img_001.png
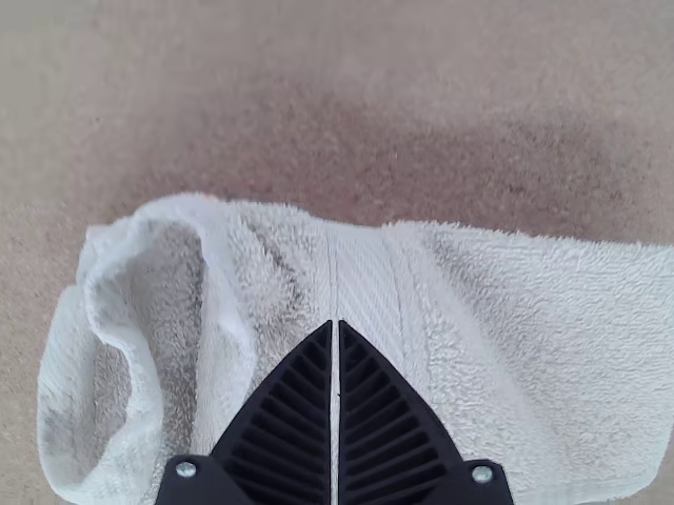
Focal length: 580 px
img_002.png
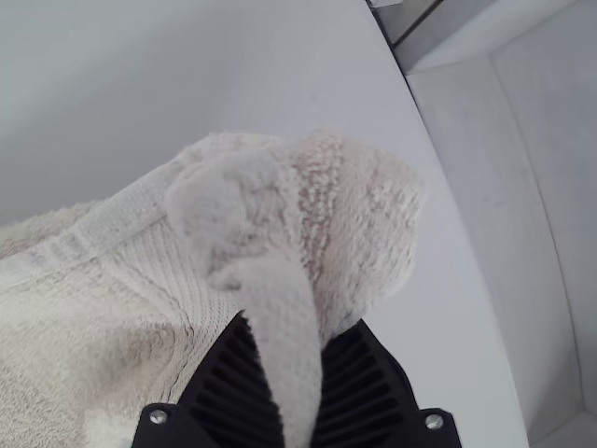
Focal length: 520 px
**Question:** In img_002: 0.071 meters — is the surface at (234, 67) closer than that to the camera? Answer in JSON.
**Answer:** {"result": false}

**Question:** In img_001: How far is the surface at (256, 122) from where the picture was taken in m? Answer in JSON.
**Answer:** {"result_m": 0.198}

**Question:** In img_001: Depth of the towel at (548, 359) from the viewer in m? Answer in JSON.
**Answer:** {"result_m": 0.206}

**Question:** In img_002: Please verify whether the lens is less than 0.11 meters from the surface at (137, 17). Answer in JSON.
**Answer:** {"result": false}

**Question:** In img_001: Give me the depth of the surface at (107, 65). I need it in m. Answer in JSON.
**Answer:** {"result_m": 0.191}

